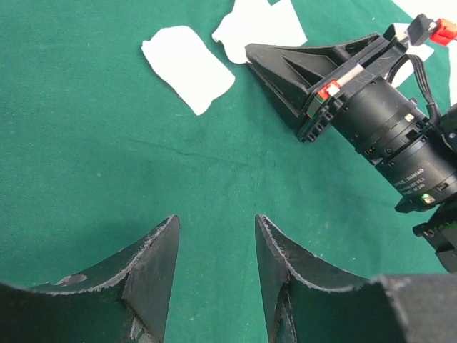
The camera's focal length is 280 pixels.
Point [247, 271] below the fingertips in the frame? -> yes
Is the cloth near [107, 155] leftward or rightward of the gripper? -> left
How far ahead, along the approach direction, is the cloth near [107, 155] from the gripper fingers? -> 5.6 cm
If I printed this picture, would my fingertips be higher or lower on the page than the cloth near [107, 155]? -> lower
